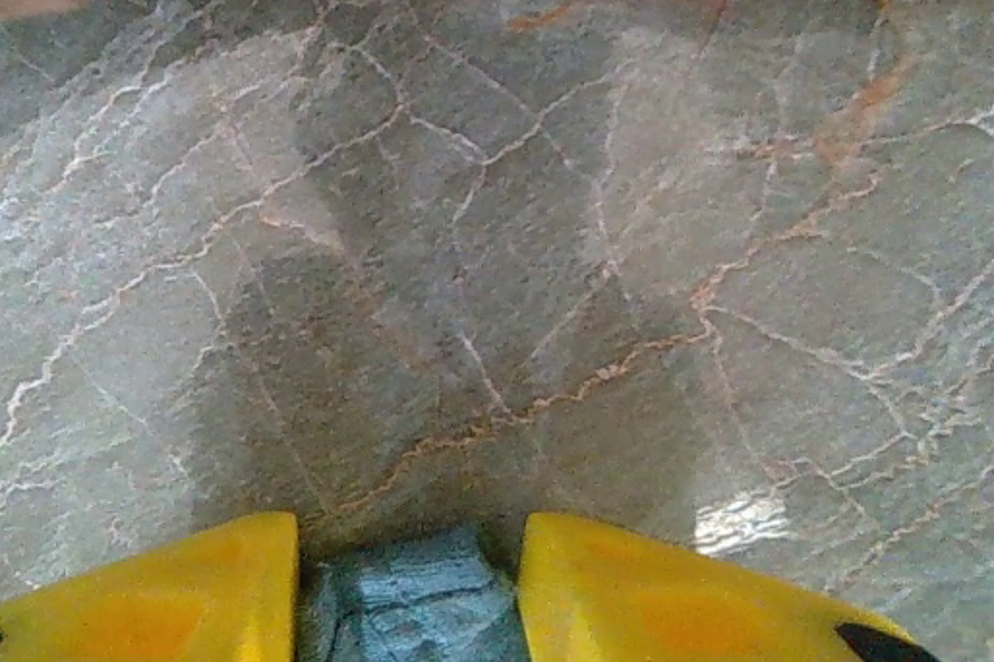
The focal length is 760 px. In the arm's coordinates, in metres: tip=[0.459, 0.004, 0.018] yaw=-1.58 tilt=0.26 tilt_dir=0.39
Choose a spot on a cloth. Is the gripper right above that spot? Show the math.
Cloth: pixel (412, 643)
Where the gripper would land: (417, 545)
Gap right in the picture ≈ 0.000 m
Gap up in the picture ≈ -0.011 m
Picture right, in the arm's axes = (cos(yaw), sin(yaw)) = (cos(-1.58), sin(-1.58)) = (-0.009, -1.000)
Picture up, in the arm's axes = (-sin(yaw), cos(yaw)) = (1.000, -0.009)
Move = gap right · picture right + gap up · picture up = 0.000 · (-0.009, -1.000) + (-0.011) · (1.000, -0.009) = (-0.011, 0.000) m
New position = tip + move = (0.459, 0.004) + (-0.011, 0.000) = (0.448, 0.004) m
Length of the move = √((-0.011)² + 0.000²) = 0.011 m
Lined up (within 0.02 m)? 0.011 < 0.02, so yes
